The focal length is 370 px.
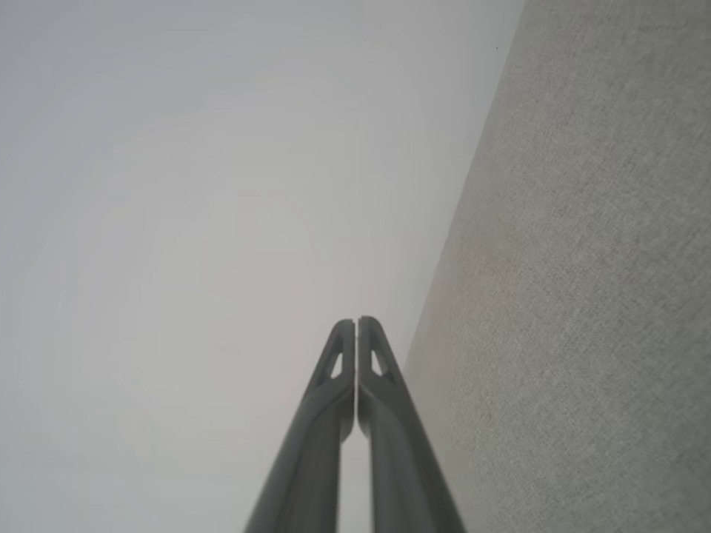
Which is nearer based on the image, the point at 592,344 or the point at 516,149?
the point at 592,344

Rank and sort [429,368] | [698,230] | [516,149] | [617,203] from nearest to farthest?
1. [698,230]
2. [617,203]
3. [516,149]
4. [429,368]

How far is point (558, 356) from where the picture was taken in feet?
0.65

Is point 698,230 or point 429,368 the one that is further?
point 429,368

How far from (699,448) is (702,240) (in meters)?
0.07

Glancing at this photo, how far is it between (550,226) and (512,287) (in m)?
0.05

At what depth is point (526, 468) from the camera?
0.21 metres

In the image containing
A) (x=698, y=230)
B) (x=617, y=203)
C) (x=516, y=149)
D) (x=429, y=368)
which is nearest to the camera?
(x=698, y=230)

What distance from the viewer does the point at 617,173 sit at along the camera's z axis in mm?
173

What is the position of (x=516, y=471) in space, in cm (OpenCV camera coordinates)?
(9.9, 12.6, 22.5)

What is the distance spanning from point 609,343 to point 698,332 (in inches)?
1.57

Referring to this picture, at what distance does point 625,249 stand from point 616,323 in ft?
0.11

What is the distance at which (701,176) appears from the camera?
0.440 ft

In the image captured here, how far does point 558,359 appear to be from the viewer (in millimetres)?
199

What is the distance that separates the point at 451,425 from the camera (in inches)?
12.73

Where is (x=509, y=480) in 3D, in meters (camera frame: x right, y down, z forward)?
(0.097, 0.136, 0.232)

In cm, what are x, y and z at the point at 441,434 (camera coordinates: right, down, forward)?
(8.0, 15.7, 34.1)

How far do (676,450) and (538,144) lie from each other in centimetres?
18.5

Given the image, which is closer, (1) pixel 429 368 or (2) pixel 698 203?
(2) pixel 698 203

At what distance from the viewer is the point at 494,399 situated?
25.7 cm

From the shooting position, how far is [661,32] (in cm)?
15.7

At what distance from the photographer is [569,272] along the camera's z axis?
0.20m
